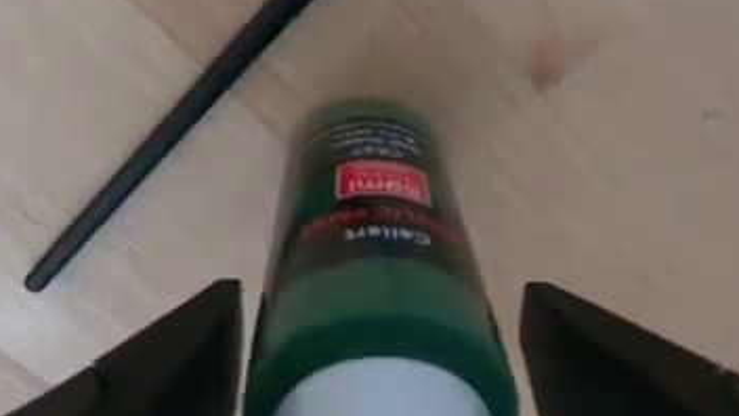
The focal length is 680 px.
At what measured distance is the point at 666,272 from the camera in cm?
16.6

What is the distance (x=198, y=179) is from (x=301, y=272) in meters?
0.071

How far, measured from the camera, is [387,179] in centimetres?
10.6

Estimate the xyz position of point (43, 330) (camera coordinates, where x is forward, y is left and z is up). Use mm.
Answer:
(169, 83, -31)

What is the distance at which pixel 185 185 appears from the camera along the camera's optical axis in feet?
0.495

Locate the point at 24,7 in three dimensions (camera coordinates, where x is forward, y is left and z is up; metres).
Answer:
(0.131, 0.069, 0.040)

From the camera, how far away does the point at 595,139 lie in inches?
5.86

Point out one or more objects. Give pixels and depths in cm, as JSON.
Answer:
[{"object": "green bottle", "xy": [381, 276], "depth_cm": 8.2}]

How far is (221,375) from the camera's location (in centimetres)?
8.6

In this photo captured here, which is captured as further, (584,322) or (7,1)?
(7,1)

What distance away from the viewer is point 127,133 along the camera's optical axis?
14.4 centimetres

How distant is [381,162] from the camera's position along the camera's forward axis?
11.2cm

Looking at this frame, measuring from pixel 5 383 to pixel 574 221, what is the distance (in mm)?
152

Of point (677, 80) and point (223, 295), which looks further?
point (677, 80)

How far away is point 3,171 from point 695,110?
0.151m

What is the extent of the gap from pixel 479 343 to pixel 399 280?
0.46 inches

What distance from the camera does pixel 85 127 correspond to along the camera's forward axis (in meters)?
0.143

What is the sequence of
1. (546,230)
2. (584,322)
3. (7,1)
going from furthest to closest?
(546,230)
(7,1)
(584,322)
